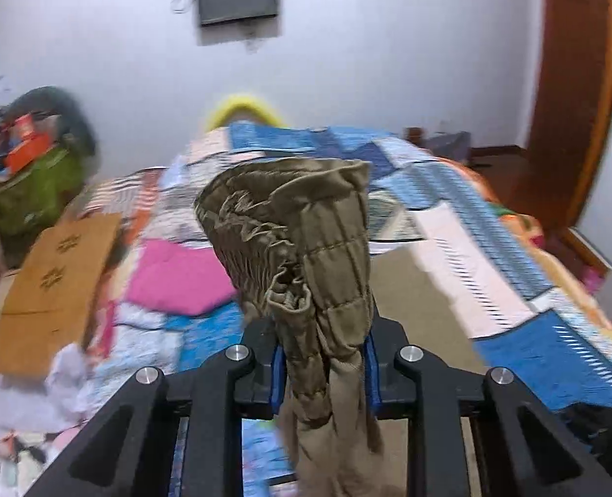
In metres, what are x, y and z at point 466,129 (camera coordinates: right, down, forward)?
(1.141, -0.833, 1.809)

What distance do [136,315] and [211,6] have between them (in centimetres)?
135.6

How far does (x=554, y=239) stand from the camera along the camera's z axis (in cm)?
120.2

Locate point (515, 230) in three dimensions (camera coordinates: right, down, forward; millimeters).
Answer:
(413, -27, 492)

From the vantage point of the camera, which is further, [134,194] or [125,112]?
[125,112]

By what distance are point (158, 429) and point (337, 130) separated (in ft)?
2.932

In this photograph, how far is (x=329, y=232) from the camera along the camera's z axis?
3.26 inches

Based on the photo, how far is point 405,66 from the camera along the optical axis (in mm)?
1451

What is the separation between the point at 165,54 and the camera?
1.160 metres

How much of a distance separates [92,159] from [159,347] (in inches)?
61.21

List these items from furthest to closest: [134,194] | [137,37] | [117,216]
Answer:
1. [137,37]
2. [134,194]
3. [117,216]

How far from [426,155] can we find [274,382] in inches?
29.01

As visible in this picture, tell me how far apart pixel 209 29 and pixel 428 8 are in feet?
4.051

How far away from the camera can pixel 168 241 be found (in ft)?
1.954

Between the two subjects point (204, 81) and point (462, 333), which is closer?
point (462, 333)

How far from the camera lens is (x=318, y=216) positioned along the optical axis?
8.2cm

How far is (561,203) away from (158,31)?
257.5 centimetres

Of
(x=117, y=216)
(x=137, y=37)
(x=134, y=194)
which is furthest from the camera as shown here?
(x=137, y=37)

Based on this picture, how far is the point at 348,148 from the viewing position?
2.521 feet

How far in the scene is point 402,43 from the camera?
4.437 feet

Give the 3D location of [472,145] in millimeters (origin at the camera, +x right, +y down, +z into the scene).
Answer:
(1245, -755, 1911)

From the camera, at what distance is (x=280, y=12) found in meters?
1.149

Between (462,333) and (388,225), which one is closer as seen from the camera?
(462,333)
